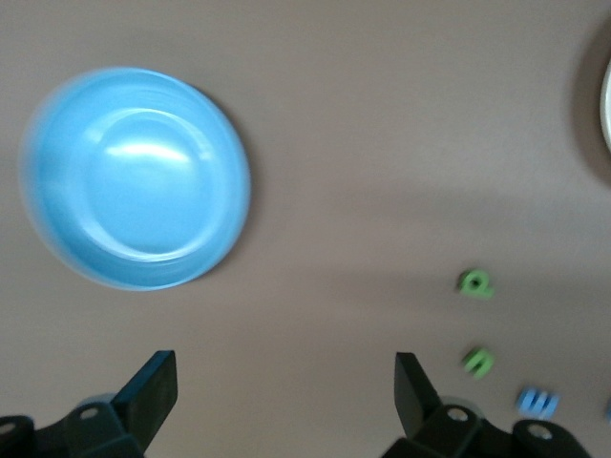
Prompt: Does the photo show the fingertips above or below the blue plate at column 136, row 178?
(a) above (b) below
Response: (b) below

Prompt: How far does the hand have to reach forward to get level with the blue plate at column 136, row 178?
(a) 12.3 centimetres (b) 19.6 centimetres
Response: (b) 19.6 centimetres

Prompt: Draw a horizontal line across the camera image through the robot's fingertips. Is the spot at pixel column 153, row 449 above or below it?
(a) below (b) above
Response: (a) below

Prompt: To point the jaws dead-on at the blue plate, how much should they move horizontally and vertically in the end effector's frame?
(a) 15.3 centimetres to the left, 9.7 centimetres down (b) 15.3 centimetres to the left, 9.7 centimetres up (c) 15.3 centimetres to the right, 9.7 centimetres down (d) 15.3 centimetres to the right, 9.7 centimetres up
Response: (b) 15.3 centimetres to the left, 9.7 centimetres up

